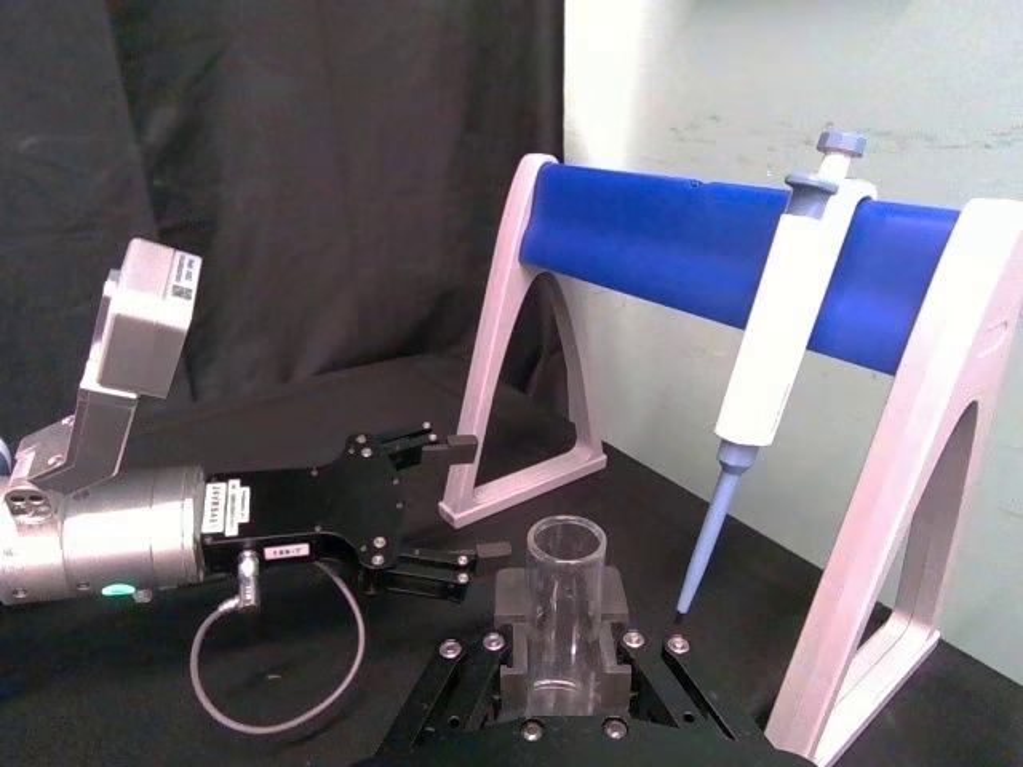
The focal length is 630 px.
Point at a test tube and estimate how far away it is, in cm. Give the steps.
Position in the image: (566, 547)
Edge pixels: (529, 615), (601, 615)
Size in the image = 601 - 529 = 72 px
Physical size ≈ 1.6 cm
Distance = focal length · physical size / size in the image = 630 · 1.6 / 72 = 14.0 cm
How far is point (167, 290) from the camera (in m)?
0.208
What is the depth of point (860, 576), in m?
0.269
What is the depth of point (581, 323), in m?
0.503
